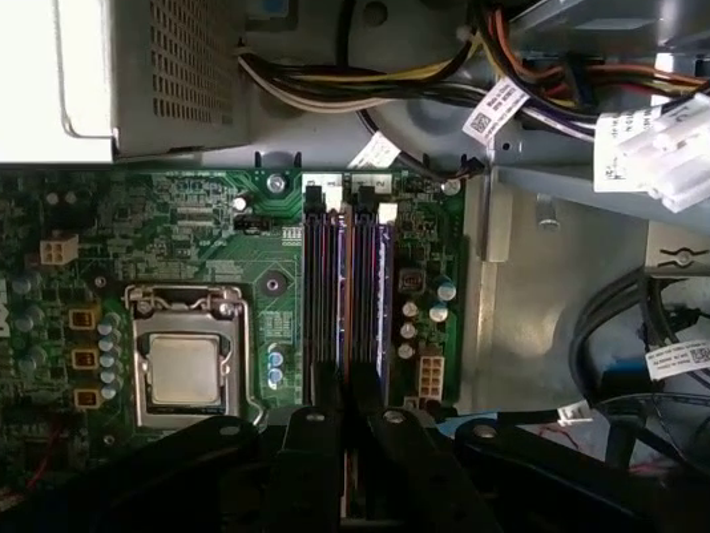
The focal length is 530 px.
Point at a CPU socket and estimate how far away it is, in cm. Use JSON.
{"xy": [190, 327], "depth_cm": 22.4}
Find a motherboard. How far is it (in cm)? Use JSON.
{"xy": [76, 314], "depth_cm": 22.4}
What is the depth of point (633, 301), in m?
0.23
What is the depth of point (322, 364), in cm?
15.6
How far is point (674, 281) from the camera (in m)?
0.24
